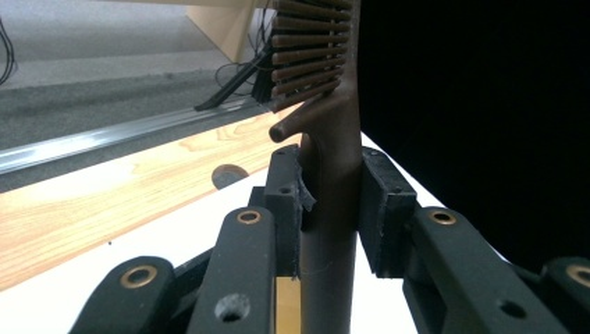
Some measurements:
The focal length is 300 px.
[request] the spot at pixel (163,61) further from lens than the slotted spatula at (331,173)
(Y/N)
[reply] Y
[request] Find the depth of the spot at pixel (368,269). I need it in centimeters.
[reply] Close to 33.9 centimeters.
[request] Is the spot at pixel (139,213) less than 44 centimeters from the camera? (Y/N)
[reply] Y
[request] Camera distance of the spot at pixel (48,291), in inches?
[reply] Its depth is about 8.8 inches.
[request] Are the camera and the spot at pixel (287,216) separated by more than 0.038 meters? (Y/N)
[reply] Y
